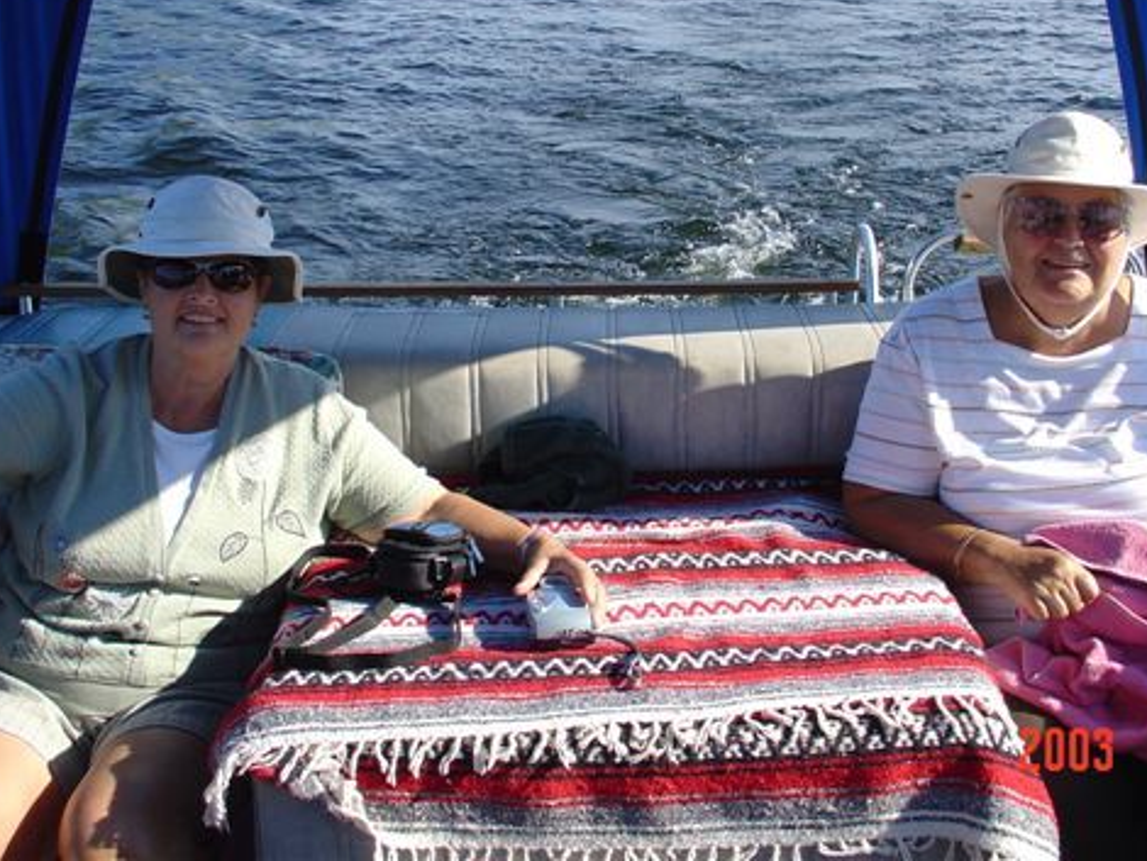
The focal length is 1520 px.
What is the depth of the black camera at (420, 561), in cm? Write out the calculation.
Edge pixels: (372, 561), (481, 561)
True span ≈ 16.7 cm
Span in pixels = 481 − 372 = 109 px
Distance = focal length × true span / span in pixels = 1520 × 16.7 / 109 = 232.9 cm
